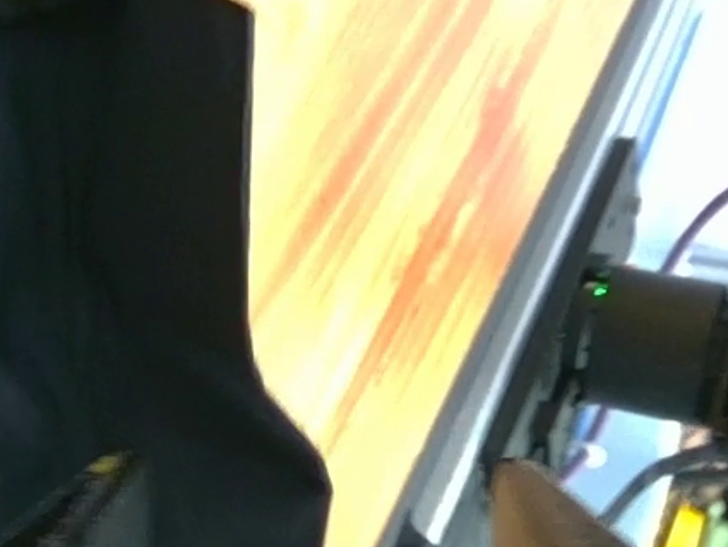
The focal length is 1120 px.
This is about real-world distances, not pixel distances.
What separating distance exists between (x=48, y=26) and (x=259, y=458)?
7.1cm

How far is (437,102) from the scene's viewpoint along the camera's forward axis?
0.318 meters

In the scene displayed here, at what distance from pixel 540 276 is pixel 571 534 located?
13.34 inches

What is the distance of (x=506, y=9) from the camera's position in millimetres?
359

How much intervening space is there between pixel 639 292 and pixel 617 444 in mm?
89

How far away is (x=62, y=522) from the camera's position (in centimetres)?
11.2

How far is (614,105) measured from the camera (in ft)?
1.735

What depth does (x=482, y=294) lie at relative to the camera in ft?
1.291

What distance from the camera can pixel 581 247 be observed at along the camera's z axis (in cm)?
48.2

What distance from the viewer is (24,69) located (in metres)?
0.153

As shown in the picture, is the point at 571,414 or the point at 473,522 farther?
the point at 571,414

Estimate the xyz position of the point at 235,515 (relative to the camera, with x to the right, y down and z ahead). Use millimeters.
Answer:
(-20, 38, 173)

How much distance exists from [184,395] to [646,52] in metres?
0.452

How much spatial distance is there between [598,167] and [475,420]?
0.159 meters

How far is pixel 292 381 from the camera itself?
10.40 inches

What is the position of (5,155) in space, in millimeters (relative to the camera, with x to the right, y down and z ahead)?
(-50, -16, 155)

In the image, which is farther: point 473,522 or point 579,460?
point 579,460

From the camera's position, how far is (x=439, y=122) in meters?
0.321

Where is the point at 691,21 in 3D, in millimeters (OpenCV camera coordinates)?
(192, -147, 671)

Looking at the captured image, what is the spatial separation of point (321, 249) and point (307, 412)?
41 mm
